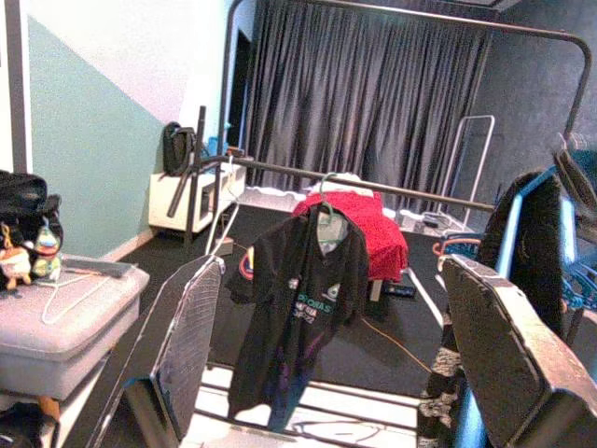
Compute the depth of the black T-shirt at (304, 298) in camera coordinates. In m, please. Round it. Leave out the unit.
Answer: 0.99
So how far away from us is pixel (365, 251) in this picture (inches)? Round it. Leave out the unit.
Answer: 39
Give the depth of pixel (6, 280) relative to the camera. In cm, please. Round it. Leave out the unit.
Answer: 105
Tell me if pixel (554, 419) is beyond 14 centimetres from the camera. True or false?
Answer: False.
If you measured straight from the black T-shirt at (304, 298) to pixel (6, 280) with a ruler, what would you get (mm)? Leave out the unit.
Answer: 834
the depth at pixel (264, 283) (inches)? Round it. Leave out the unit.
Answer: 37
